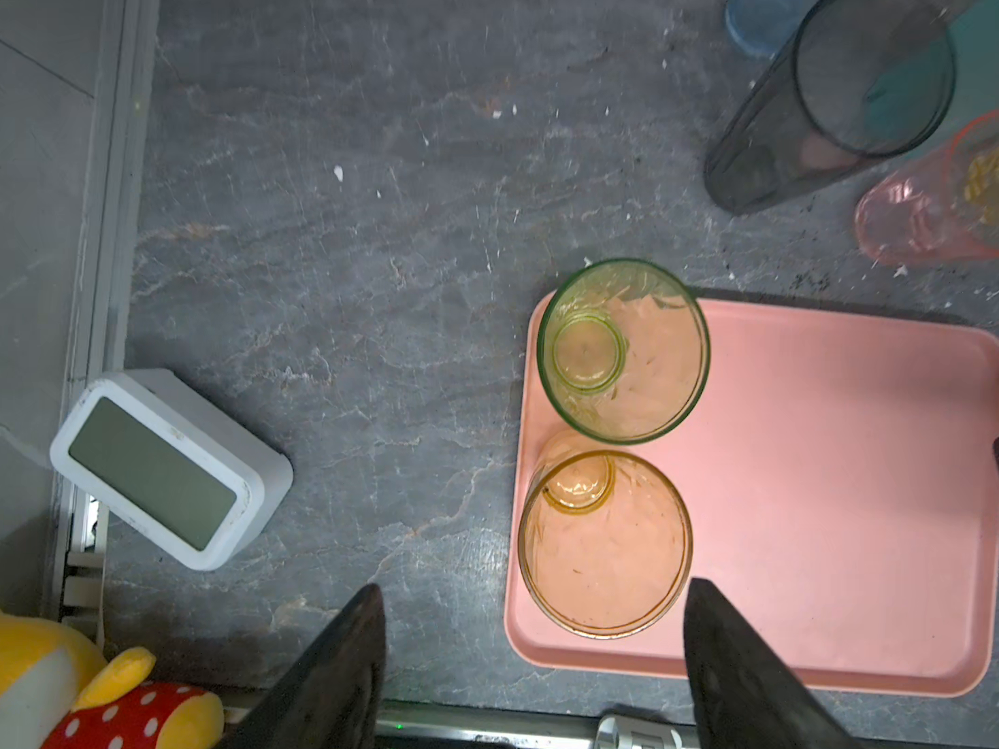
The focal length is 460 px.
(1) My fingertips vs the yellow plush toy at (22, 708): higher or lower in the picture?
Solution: higher
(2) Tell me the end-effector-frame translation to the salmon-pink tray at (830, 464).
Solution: right by 23.7cm, then down by 15.0cm, then forward by 22.3cm
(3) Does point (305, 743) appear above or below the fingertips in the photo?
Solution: below
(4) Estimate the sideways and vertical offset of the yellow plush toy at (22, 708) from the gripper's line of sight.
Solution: left by 31.7cm, then down by 22.5cm
